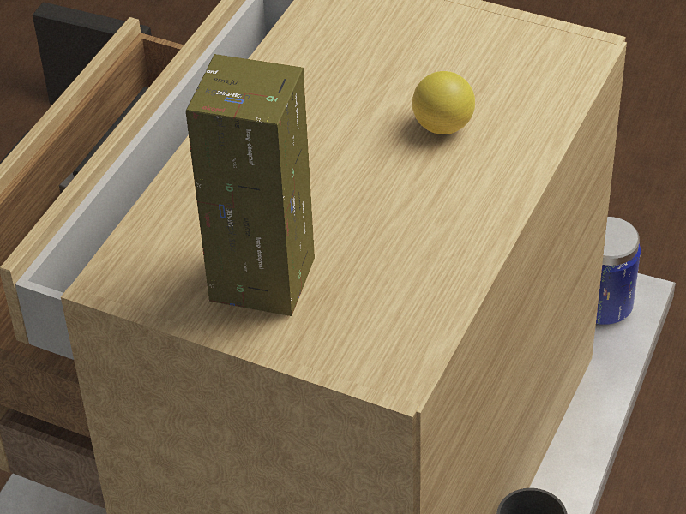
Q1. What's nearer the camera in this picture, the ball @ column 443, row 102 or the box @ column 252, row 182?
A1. The box.

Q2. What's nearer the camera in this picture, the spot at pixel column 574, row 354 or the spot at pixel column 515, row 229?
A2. The spot at pixel column 515, row 229.

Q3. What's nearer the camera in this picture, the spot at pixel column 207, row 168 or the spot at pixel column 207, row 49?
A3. The spot at pixel column 207, row 168.

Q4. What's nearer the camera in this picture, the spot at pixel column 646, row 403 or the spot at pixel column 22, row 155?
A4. The spot at pixel column 22, row 155.

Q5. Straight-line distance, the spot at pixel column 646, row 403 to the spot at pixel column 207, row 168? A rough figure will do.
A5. 1.7 m.

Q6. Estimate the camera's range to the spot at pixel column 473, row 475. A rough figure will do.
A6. 1.6 m.

